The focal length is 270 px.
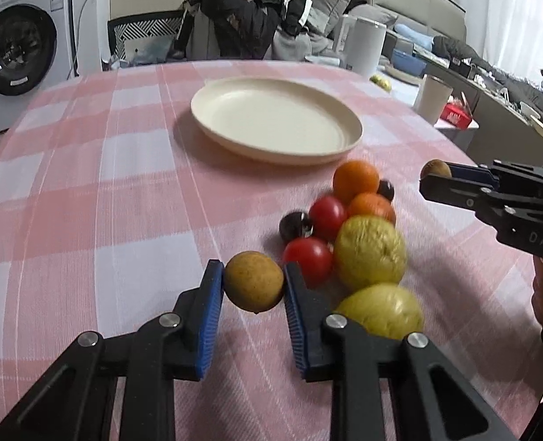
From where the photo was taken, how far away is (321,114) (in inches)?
13.49

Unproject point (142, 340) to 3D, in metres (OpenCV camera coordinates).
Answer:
(-0.037, 0.036, 0.069)

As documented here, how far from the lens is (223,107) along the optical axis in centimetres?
30.6

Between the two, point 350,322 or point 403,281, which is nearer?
point 350,322

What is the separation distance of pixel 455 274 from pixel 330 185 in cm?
14.5

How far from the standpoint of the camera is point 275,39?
1077 mm

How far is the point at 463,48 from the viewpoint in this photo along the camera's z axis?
4.573ft

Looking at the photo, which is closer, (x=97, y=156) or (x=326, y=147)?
(x=97, y=156)

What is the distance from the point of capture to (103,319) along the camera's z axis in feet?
0.43

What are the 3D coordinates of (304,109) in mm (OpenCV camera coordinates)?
(45, -149, 344)

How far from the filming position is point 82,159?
21.9 centimetres

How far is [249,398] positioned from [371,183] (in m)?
0.18

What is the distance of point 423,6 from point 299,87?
112.27 inches

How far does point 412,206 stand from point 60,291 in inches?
12.04

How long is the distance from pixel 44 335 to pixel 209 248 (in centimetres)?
12.9

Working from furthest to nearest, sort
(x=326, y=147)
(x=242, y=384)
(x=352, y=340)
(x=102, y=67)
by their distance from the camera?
1. (x=102, y=67)
2. (x=326, y=147)
3. (x=242, y=384)
4. (x=352, y=340)

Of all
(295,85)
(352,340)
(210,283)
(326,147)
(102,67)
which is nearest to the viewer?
(352,340)

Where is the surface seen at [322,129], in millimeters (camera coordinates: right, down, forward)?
(63, -109, 315)

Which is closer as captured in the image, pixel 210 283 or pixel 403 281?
pixel 210 283

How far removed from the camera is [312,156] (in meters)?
0.23

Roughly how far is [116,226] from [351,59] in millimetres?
954

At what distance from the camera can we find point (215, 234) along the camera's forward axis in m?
0.19

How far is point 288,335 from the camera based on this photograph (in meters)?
0.15
